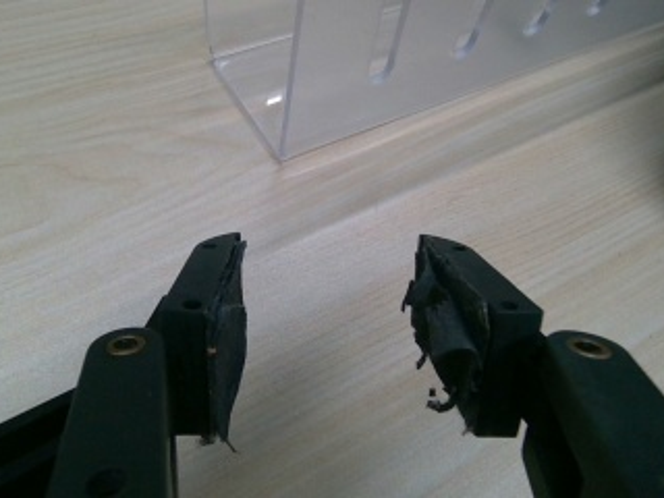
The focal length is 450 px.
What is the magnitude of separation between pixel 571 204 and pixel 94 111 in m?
0.213

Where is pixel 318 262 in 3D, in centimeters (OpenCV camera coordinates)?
(-0.5, 0.5, 17.0)

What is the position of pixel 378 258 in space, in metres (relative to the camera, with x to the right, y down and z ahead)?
(0.018, 0.004, 0.176)

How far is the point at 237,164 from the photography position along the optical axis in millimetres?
186

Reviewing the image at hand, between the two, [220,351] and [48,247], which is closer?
[220,351]

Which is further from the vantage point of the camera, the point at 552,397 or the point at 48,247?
the point at 48,247

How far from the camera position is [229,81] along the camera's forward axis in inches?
8.18

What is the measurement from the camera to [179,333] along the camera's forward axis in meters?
0.071

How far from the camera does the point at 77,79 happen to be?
7.61 inches

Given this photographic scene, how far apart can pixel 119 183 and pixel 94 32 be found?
0.317ft

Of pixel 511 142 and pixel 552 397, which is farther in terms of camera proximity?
pixel 511 142

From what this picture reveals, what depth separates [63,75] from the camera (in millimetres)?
193

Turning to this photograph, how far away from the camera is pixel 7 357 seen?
0.132m

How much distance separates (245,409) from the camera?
5.47 inches

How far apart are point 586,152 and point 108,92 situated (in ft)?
0.742

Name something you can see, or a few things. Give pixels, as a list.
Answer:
- rack (289,94)

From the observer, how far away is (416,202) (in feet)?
0.634
